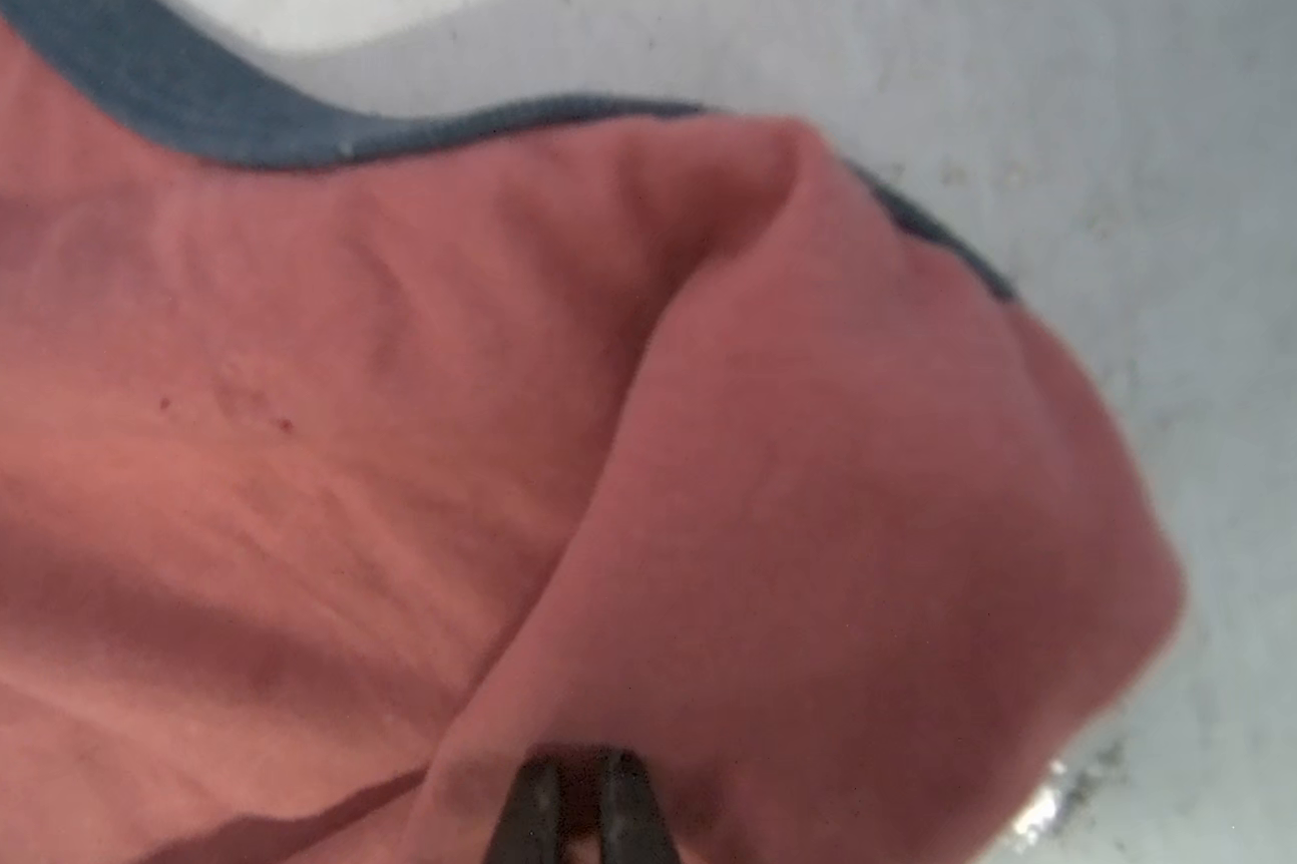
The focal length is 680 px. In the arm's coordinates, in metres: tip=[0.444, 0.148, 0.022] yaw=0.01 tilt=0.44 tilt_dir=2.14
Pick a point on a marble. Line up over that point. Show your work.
Marble: pixel (1069, 802)
Where the gripper would land: (577, 801)
Gap right in the image ≈ 0.064 m
Gap up in the image ≈ 0.005 m
Image right, in the arm's axes = (cos(yaw), sin(yaw)) = (cos(0.01), sin(0.01)) = (1.000, 0.010)
Image up, in the arm's axes = (-sin(yaw), cos(yaw)) = (-0.010, 1.000)
Move = gap right * image right + gap up * image up = 0.064 * (1.000, 0.010) + 0.005 * (-0.010, 1.000) = (0.064, 0.006) m
New position = tip + move = (0.444, 0.148) + (0.064, 0.006) = (0.508, 0.154) m
Distance to move = sqrt(0.064^2 + 0.006^2) = 0.064 m
Lined up already (within 0.02 m)? 0.064 >= 0.02, so no
